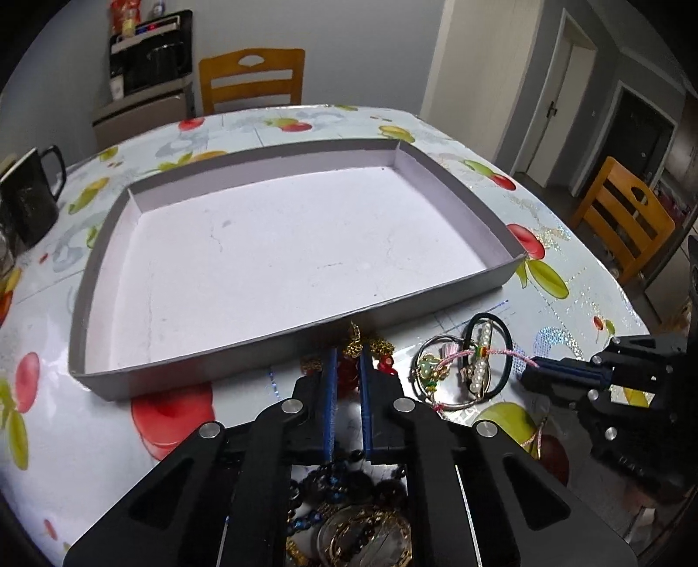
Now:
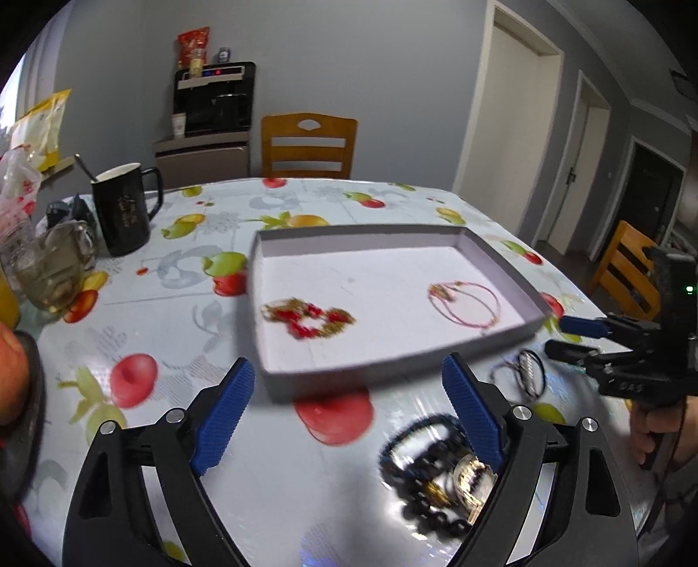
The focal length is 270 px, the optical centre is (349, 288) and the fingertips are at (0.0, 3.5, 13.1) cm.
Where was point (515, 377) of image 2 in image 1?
[456, 360]
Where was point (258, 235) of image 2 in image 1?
[127, 189]
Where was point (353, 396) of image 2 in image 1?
[193, 396]
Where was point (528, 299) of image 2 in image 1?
[491, 236]
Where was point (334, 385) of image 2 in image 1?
[168, 381]
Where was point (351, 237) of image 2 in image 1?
[244, 167]
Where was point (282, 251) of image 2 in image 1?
[160, 201]
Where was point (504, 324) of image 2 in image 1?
[451, 273]
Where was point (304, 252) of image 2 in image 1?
[184, 197]
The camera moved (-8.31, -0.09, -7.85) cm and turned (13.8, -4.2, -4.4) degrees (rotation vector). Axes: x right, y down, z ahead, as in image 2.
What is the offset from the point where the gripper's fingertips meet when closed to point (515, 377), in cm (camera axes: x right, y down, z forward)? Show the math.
Match in image 1: (456, 360)
Lens distortion: too large to triangulate
Estimated depth: about 20.7 cm
Right of the camera: about 15.5 cm
Down from the camera: about 8.3 cm
From the fingertips = (right, down, depth) - fingertips = (15.5, 8.3, 20.7) - (0.0, 3.5, 13.1) = (15.5, 4.8, 7.6) cm
Would the fingertips close on that exact spot? no
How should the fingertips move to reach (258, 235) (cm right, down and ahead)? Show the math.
Match in image 1: (127, 189)
Lens distortion: too large to triangulate
Estimated depth: about 28.6 cm
Right of the camera: about -10.2 cm
Down from the camera: about -6.0 cm
From the fingertips = (right, down, depth) - fingertips = (-10.2, -6.0, 28.6) - (0.0, 3.5, 13.1) = (-10.2, -9.5, 15.5) cm
Would the fingertips close on that exact spot? no
